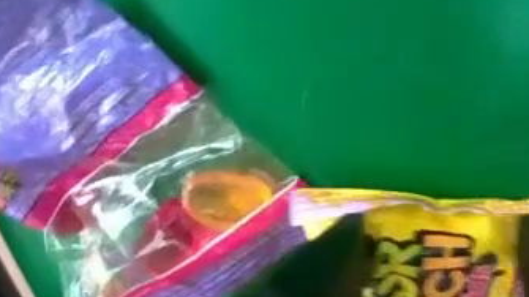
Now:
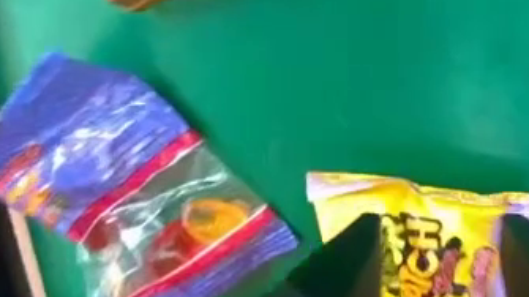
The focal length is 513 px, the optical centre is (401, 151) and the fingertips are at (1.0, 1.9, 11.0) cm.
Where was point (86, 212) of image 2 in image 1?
[46, 190]
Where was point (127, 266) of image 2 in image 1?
[113, 258]
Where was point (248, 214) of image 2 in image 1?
[273, 190]
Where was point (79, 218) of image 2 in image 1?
[39, 199]
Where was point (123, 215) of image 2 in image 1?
[100, 193]
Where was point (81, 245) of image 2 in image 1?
[47, 233]
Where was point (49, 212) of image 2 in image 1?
out of view
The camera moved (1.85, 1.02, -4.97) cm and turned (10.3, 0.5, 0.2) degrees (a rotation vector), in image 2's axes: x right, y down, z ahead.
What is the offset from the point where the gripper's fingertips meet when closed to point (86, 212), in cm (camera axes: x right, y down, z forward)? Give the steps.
Match in image 1: (46, 190)
Lens distortion: small
Without the rotation = (46, 190) rotated by (-10.3, -0.5, -0.2) degrees = (28, 287)
Disparity in y = 287 - 212 = 75 px
Pixels from centre = 287 - 151 = 136 px
Depth = (focal length * move down - pixels from centre * move ahead) / disparity = (513 * 1.02 - 136 * (-4.97)) / 75 = (523.26 - (-675.92)) / 75 = 1199.18 / 75 = 16.0 cm
Right of the camera = (x - centre x) * depth / focal length = (86 - 401) * 16.0 / 513 = -9.8 cm
Down from the camera = (y - centre y) * depth / focal length = (212 - 151) * 16.0 / 513 = 1.9 cm
Offset = (right, down, depth) - fingertips = (-9.8, 1.9, 16.0) - (1.0, 1.9, 11.0) = (-10.8, 0.0, 5.0) cm
Between the fingers? no
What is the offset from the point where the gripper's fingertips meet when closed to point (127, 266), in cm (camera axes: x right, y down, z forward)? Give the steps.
Match in image 1: (113, 258)
Lens distortion: small
Without the rotation = (113, 258) rotated by (-10.3, -0.5, -0.2) degrees = (91, 361)
Disparity in y = 361 - 266 = 95 px
Pixels from centre = 361 - 151 = 210 px
Depth = (focal length * move down - pixels from centre * move ahead) / disparity = (513 * 1.02 - 210 * (-4.97)) / 95 = (523.26 - (-1043.7)) / 95 = 1566.96 / 95 = 16.5 cm
Right of the camera = (x - centre x) * depth / focal length = (127 - 401) * 16.5 / 513 = -8.8 cm
Down from the camera = (y - centre y) * depth / focal length = (266 - 151) * 16.5 / 513 = 3.7 cm
Offset = (right, down, depth) - fingertips = (-8.8, 3.7, 16.5) - (1.0, 1.9, 11.0) = (-9.8, 1.8, 5.5) cm
Between the fingers? no
